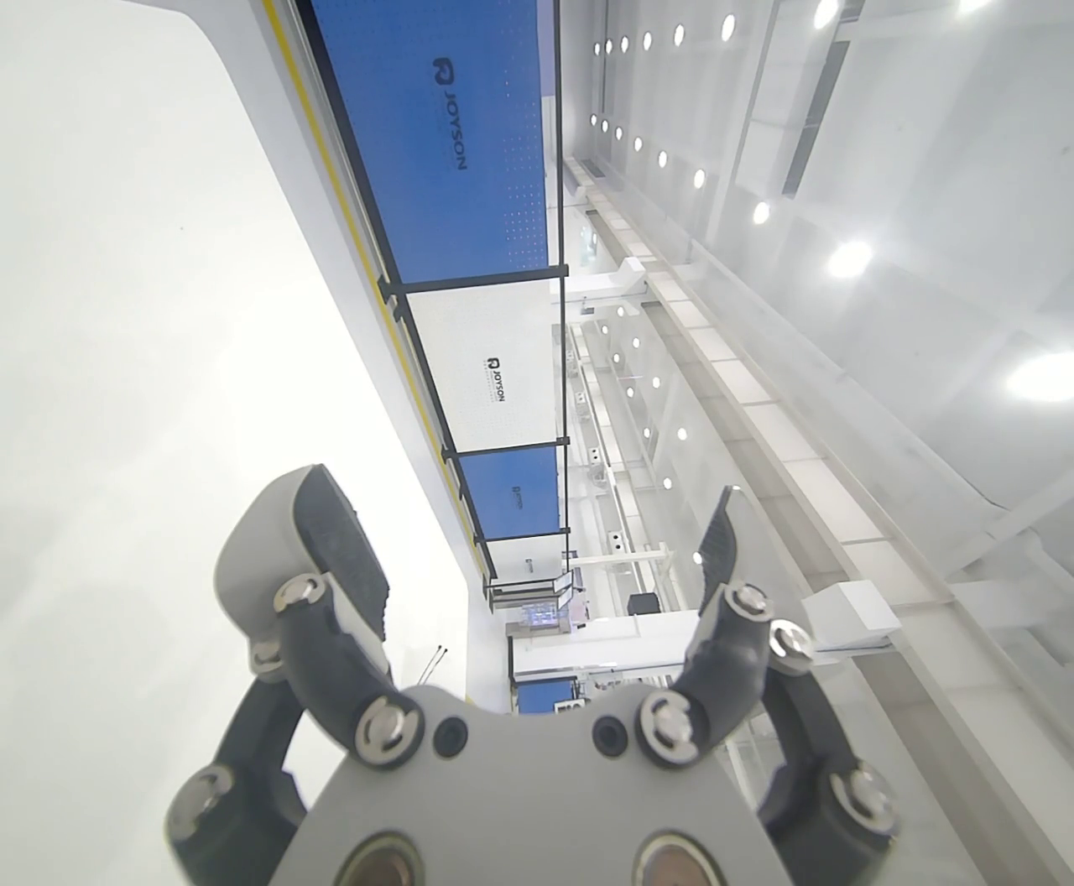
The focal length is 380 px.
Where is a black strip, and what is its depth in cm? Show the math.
Pixel: (550, 272)
Edges: (391, 290), (568, 270)
Apparent span = √((568 − 391)² + (290 − 270)²) = 178 px
Real span ≈ 99.8 cm
Depth = focal length × real span ÷ apparent span = 380 × 99.8 ÷ 178 = 213.1 cm
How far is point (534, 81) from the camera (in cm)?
169.3
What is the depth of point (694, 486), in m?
5.070
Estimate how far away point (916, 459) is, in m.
2.750
